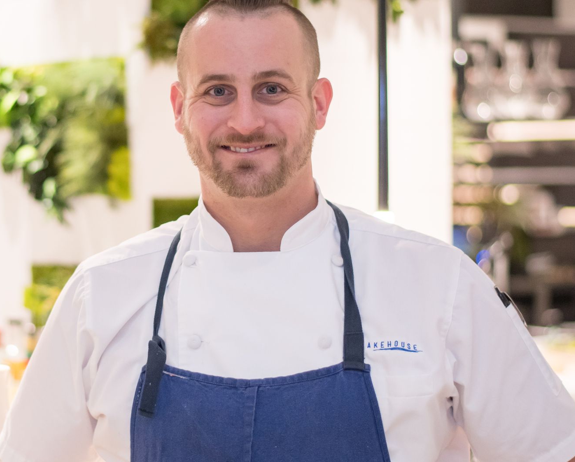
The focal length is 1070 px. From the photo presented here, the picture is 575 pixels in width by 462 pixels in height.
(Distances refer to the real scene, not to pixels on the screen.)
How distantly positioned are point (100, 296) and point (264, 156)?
1.10ft

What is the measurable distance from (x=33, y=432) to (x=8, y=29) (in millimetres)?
1728

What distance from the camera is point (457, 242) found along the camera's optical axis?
20.3 ft

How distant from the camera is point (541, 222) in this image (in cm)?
787

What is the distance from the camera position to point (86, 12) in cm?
289

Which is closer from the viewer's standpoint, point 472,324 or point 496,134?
point 472,324

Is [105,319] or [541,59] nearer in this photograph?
[105,319]

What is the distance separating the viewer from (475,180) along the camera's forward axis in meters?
7.81

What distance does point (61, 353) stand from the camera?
1.64 m

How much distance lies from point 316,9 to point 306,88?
143 centimetres

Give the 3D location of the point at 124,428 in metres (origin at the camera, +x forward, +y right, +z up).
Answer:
(1.60, -0.24, -0.30)

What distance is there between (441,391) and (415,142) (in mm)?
1702

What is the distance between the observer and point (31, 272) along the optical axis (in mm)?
3029

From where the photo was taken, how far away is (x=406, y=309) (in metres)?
1.59

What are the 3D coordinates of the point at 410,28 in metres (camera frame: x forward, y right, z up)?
(3.15, 0.36, 0.59)

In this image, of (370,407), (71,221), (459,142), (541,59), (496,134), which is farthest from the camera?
(496,134)

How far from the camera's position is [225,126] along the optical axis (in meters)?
1.57

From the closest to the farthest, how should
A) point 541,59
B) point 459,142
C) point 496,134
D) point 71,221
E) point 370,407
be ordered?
1. point 370,407
2. point 71,221
3. point 459,142
4. point 541,59
5. point 496,134

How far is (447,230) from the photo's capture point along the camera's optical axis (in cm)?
322

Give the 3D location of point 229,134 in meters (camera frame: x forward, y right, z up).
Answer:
(1.56, -0.08, 0.14)

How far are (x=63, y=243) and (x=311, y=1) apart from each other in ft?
3.18

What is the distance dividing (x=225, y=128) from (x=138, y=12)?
1333 mm

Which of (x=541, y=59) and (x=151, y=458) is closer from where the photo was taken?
(x=151, y=458)
